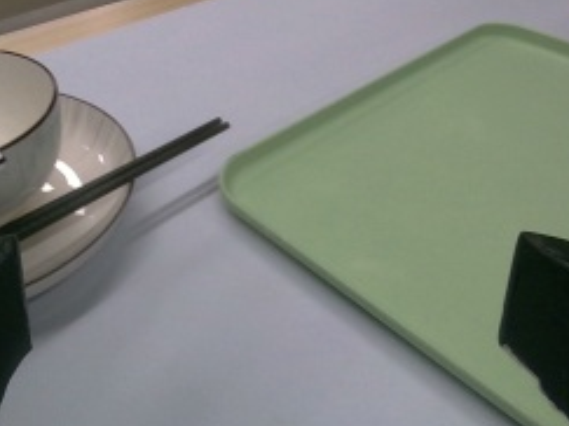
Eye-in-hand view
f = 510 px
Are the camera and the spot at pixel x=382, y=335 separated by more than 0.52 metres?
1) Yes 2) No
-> 2
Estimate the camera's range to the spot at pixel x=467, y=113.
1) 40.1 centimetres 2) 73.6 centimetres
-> 1
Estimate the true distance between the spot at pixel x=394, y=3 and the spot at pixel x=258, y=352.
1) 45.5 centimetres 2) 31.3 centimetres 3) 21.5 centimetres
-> 1
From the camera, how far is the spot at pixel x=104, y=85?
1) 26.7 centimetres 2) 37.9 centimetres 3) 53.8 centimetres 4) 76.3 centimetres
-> 2
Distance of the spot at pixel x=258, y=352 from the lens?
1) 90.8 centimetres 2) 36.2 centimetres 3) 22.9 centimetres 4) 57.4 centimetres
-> 3
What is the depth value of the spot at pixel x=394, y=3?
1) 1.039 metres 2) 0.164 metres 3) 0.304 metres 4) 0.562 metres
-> 4
